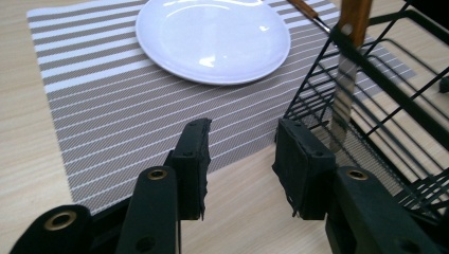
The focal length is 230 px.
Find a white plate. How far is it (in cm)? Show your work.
Pixel: (217, 40)
Edges: (139, 42), (289, 42)
Span in pixels = 289 − 139 = 150 px
Actual span ≈ 18.9 cm
Depth = focal length × actual span / span in pixels = 230 × 18.9 / 150 = 29.0 cm
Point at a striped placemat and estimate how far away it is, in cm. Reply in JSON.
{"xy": [124, 107], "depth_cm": 23.7}
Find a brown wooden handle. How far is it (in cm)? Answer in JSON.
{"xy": [309, 13], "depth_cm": 36.3}
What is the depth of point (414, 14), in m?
0.158
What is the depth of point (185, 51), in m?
0.286
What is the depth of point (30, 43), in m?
0.270
